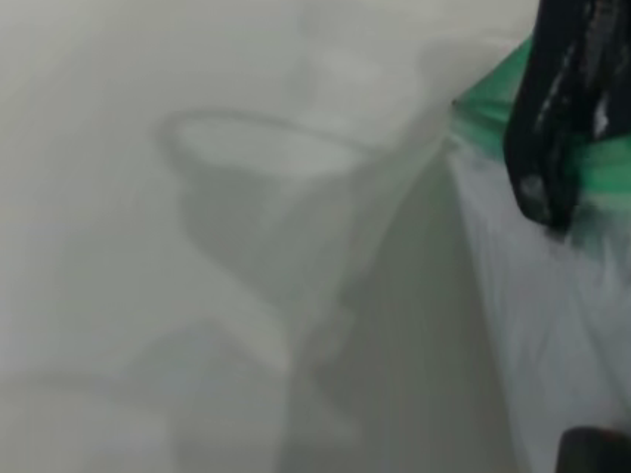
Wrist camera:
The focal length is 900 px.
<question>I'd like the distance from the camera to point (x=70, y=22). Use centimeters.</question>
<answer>about 32.8cm</answer>
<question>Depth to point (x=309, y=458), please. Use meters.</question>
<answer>about 0.218m</answer>
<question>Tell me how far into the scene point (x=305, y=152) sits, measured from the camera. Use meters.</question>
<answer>about 0.297m</answer>
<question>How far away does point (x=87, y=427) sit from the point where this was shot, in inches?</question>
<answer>about 8.4in</answer>
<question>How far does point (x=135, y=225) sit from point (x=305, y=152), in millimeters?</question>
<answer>about 64mm</answer>
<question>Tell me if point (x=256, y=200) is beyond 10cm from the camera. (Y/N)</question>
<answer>Y</answer>
